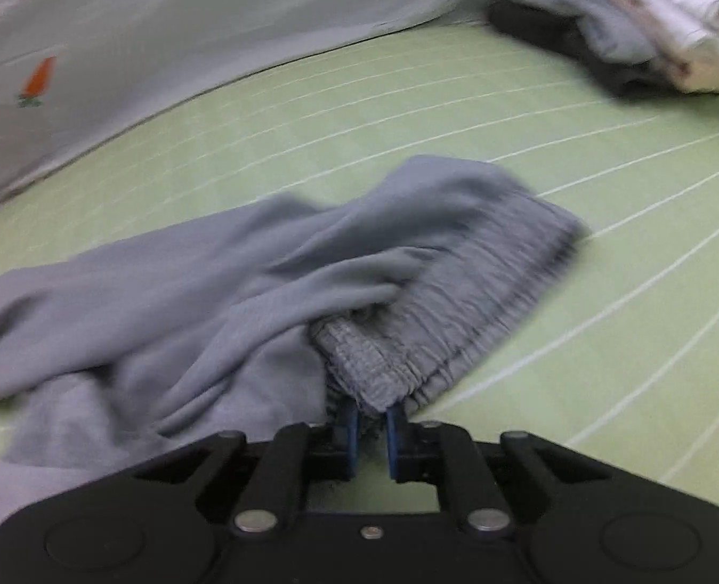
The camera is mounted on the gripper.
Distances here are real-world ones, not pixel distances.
The vector from the spot at x=72, y=141 to the spot at x=447, y=22 has a length of 534 millimetres.
Depth comparison of the spot at x=211, y=113 and the spot at x=447, y=22: the farther is the spot at x=447, y=22.
The segment joining the spot at x=513, y=122 and the spot at x=545, y=60 has a length of 186 millimetres.
Of the spot at x=513, y=122 and the spot at x=545, y=60, the camera is farther from the spot at x=545, y=60.
Comparing the spot at x=619, y=281 and the spot at x=72, y=141, the smaller distance from the camera belongs to the spot at x=619, y=281.
